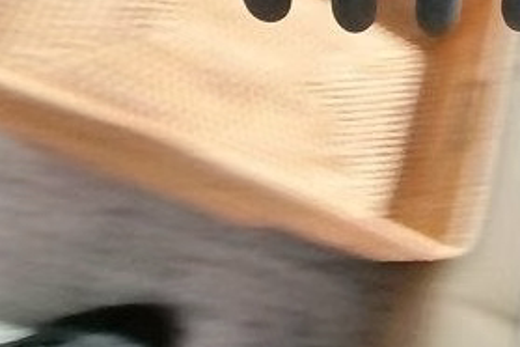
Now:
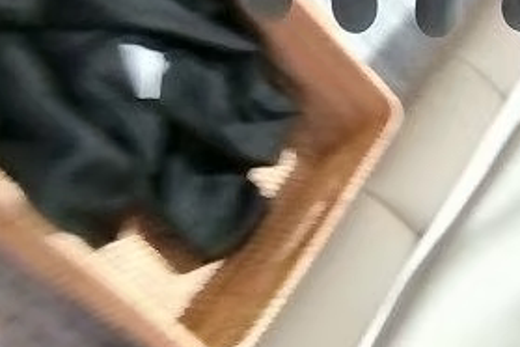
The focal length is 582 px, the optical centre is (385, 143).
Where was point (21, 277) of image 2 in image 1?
[224, 226]
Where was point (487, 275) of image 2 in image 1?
out of view
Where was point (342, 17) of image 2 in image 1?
on the gripper
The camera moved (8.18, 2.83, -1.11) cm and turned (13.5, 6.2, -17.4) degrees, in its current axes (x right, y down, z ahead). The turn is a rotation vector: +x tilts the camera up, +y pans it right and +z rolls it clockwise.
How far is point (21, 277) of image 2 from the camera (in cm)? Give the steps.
Match in image 1: (224, 226)
Lens distortion: small
With the camera's turn undone = (224, 226) rotated by (-13.5, -6.2, 17.4) degrees = (102, 309)
Disparity in x = 102 − 21 = 81 px
Pixels from centre = 102 − 385 = -283 px
Depth = (focal length × move right − pixels from centre × move ahead) / disparity = (582 × 8.18 − (-283) × (-1.11)) / 81 = (4760.76 − 314.13) / 81 = 4446.63 / 81 = 54.9 cm
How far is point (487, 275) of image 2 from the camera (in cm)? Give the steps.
Match in image 1: out of view, so can't triangulate
Depth by eye ≈ 50.8 cm
